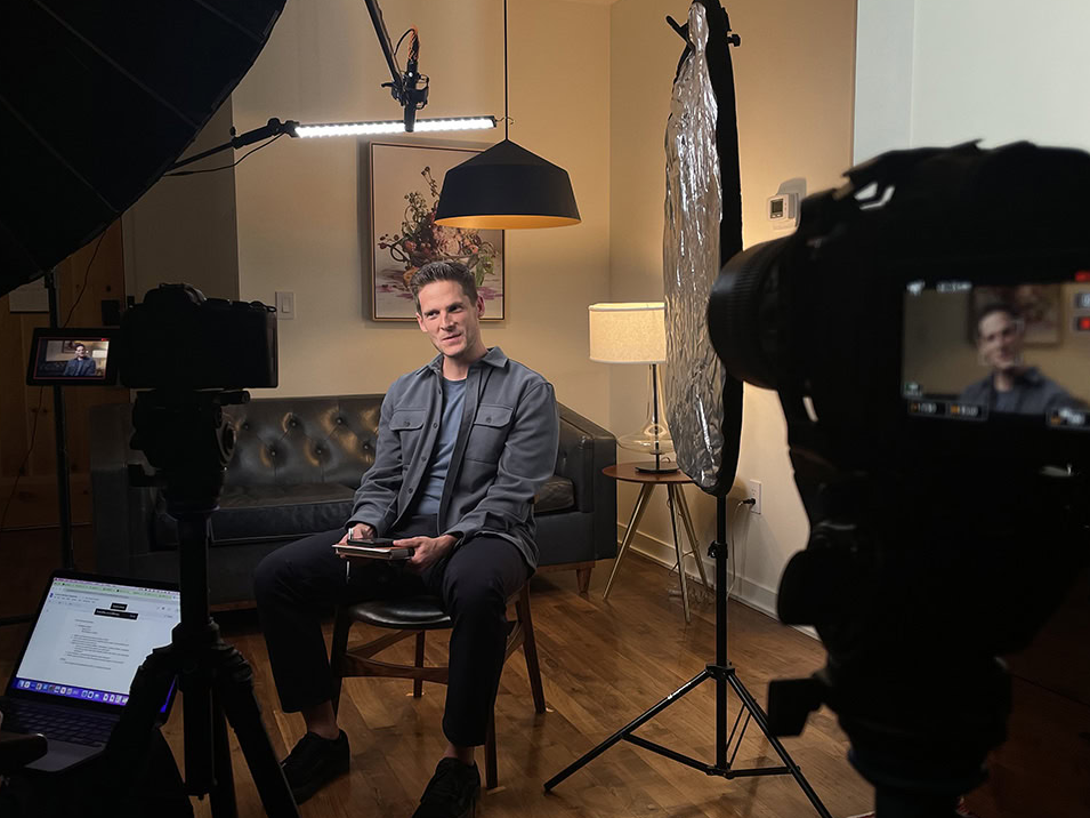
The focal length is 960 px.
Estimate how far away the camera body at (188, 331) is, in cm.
105.0
